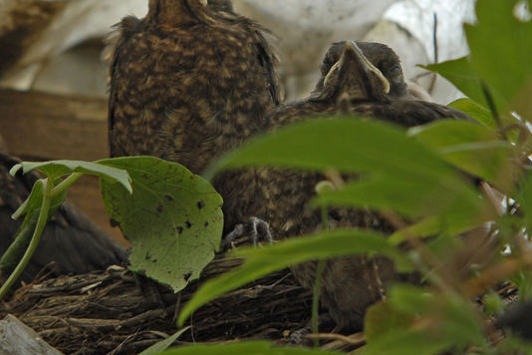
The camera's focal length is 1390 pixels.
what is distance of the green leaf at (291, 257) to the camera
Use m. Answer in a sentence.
In camera coordinates, the green leaf at (291, 257) has a depth of 0.520 m.
